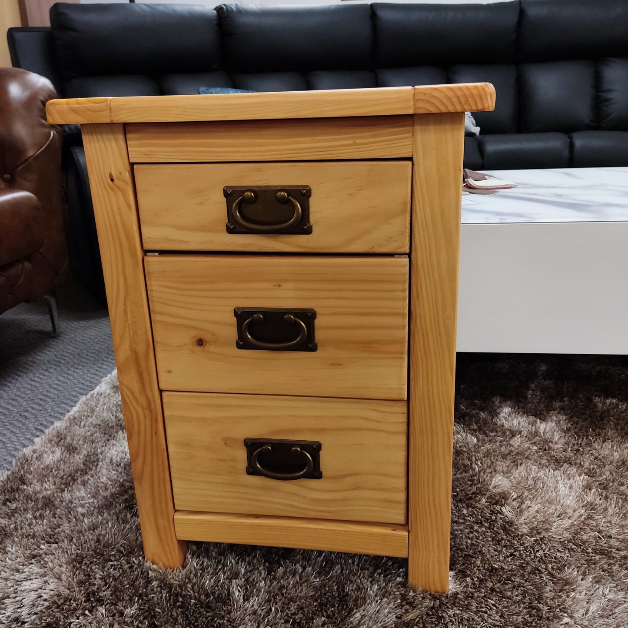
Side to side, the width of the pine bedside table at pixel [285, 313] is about 0.5 m.
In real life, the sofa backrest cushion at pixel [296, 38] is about 0.5 m long.
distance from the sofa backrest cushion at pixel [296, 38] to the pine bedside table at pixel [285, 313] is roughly 1.9 m
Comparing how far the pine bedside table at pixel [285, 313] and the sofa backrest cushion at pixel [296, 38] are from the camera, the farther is the sofa backrest cushion.
